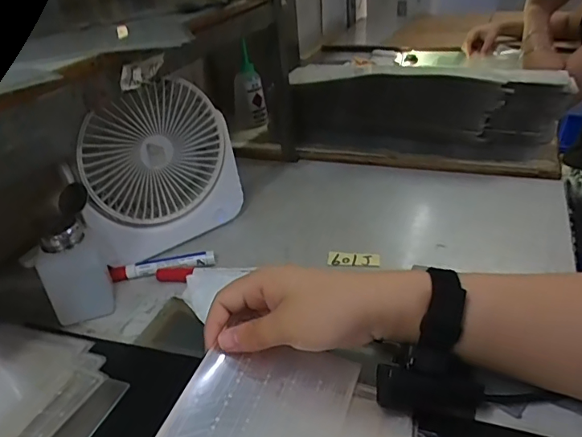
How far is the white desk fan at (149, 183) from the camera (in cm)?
54.2
